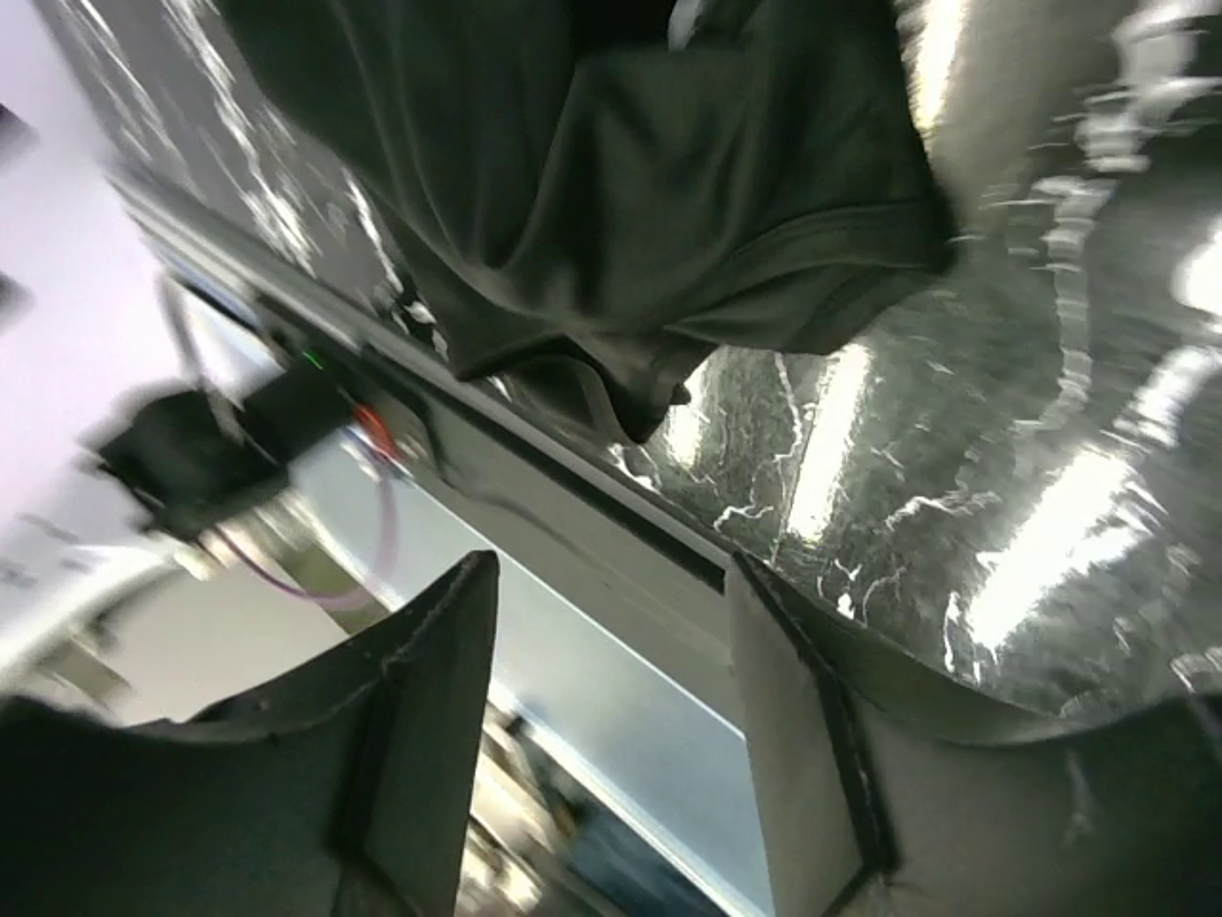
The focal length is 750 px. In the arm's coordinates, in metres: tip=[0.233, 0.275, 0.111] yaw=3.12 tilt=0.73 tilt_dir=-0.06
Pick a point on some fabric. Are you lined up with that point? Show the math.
Fabric: pixel (608, 205)
Going straight down, the gripper lands at: (869, 319)
Gap right in the image ≈ -0.055 m
Gap up in the image ≈ 0.031 m
Image right, in the arm's axes = (cos(yaw), sin(yaw)) = (cos(3.12), sin(3.12)) = (-1.000, 0.022)
Image up, in the arm's axes = (-sin(yaw), cos(yaw)) = (-0.022, -1.000)
Move = gap right × image right + gap up × image up = -0.055 × (-1.000, 0.022) + 0.031 × (-0.022, -1.000) = (0.054, -0.032) m
Goal = tip + move = (0.233, 0.275) + (0.054, -0.032) = (0.287, 0.243) m
Length of the move = √(0.054² + (-0.032)²) = 0.063 m
Lined up (within 0.02 m)? 0.063 ≥ 0.02, so no
